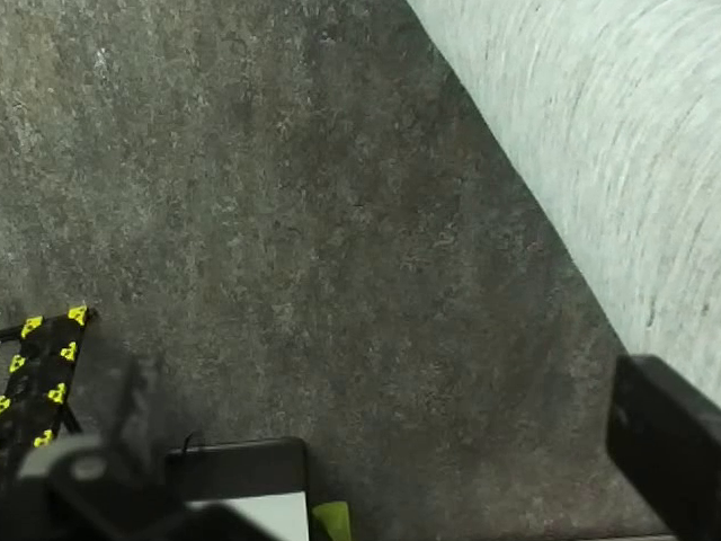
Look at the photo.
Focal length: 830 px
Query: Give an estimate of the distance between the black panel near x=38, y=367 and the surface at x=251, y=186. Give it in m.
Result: 0.53 m
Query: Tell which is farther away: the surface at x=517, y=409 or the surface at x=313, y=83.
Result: The farther one is the surface at x=517, y=409.
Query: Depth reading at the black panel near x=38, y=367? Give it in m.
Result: That's 1.49 m.
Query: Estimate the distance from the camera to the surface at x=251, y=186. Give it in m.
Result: Around 1.48 m.
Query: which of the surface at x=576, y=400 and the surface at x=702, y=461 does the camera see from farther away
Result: Farther: the surface at x=576, y=400
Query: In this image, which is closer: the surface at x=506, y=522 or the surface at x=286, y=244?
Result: Looks like the surface at x=286, y=244.
